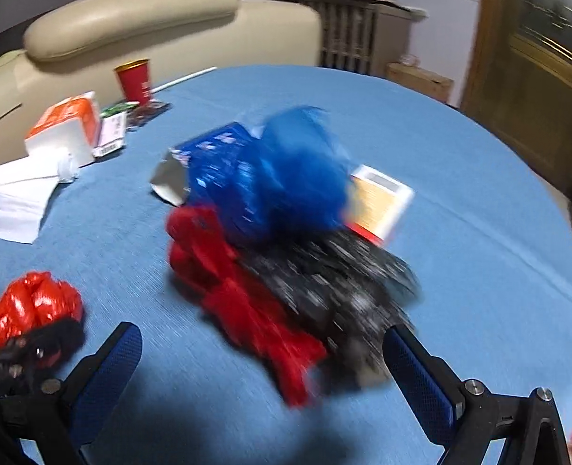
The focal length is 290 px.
**Question:** What's nearer the camera in this picture, the black bag near (341, 283) or point (105, 177)?
**Answer:** The black bag near (341, 283)

**Question:** Estimate the distance from the camera to point (312, 309).
**Answer:** 0.154 m

**Question:** Where along the depth axis is point (231, 386), counting from the camera?
**Answer:** 0.154 m

**Question:** Can you tell how far point (206, 429) is from the camera?
**Answer:** 0.134 m

**Question:** What's the distance between the black bag near (341, 283) and point (312, 309)?
**Answer:** 0.023 m

**Question:** Quick one: depth of point (67, 374)?
**Answer:** 0.140 m

**Question:** What distance is there between point (231, 386) and point (303, 236)?
**Answer:** 0.101 m

